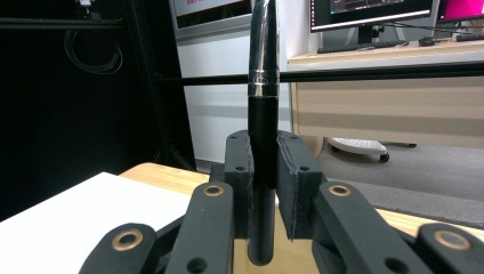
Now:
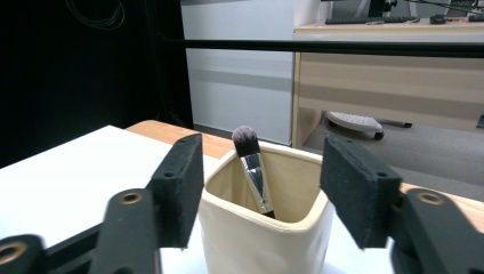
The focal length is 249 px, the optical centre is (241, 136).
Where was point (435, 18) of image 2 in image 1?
[424, 41]
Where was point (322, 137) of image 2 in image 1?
[326, 163]
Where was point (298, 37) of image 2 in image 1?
[292, 67]
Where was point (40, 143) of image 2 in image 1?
[38, 190]
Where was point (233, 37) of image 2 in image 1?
[229, 72]
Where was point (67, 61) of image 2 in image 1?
[67, 106]
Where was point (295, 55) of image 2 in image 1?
[290, 85]
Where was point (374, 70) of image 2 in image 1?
[371, 93]
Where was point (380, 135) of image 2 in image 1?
[386, 157]
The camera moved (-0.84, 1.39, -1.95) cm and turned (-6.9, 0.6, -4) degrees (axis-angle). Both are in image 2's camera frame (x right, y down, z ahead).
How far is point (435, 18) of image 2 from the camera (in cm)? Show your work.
Same point in image 1: (424, 41)
Lens distortion: small
Without the rotation = (424, 41) rotated by (6.9, -0.6, 4) degrees = (437, 20)
Disparity in x = 437 - 435 = 2 px, too small to triangulate
Estimated depth ~ 104.1 cm
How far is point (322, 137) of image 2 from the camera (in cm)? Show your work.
Same point in image 1: (326, 163)
Lens distortion: small
Without the rotation = (326, 163) rotated by (6.9, -0.6, 4) degrees = (321, 139)
Disparity in y = 139 - 137 = 2 px, too small to triangulate
Estimated depth ~ 175.8 cm
